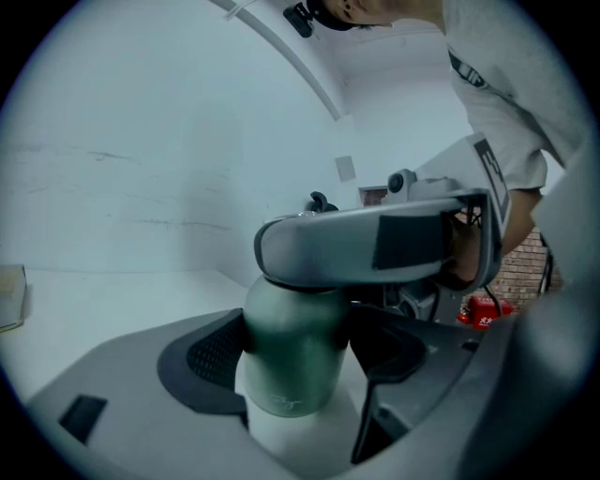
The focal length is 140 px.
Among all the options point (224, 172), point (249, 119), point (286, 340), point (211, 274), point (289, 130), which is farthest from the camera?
point (289, 130)

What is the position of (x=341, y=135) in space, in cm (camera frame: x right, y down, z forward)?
(40.7, -103.8, 118.3)

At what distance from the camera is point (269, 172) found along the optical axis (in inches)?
23.48

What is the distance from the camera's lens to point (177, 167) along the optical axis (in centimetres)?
30.6

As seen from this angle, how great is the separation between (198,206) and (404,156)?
1561 mm

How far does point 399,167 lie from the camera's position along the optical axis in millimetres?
1038

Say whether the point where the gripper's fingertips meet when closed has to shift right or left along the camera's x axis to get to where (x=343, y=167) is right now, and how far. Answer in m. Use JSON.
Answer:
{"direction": "right", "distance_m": 0.394}

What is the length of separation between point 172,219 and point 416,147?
1743 mm

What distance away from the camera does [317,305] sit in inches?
2.97

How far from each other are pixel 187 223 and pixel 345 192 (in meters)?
1.28

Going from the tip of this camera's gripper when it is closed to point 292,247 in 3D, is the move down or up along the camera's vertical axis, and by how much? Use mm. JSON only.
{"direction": "up", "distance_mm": 51}

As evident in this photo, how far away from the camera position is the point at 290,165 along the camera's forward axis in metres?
0.71

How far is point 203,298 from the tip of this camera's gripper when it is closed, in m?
0.24

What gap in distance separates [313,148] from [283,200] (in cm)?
52.2

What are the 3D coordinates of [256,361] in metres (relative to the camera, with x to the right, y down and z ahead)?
(-0.033, 0.090, 0.084)

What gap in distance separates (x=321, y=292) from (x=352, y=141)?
157.6 cm

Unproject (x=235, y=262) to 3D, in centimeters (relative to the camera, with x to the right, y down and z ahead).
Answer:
(-23.9, 8.1, 49.2)

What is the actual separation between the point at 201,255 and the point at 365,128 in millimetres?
1768

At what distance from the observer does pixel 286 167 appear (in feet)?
2.24

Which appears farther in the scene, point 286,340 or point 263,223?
point 263,223

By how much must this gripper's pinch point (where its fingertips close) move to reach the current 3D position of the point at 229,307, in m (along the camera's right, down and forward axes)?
(-0.135, 0.068, 0.113)

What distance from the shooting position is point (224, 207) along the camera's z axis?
446mm

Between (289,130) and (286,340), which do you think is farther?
(289,130)

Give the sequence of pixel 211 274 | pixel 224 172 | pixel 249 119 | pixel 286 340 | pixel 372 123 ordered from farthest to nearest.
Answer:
pixel 372 123 → pixel 249 119 → pixel 224 172 → pixel 211 274 → pixel 286 340

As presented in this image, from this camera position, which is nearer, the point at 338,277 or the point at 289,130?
the point at 338,277

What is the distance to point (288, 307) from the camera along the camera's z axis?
0.07 m

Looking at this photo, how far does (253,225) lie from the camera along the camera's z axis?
550mm
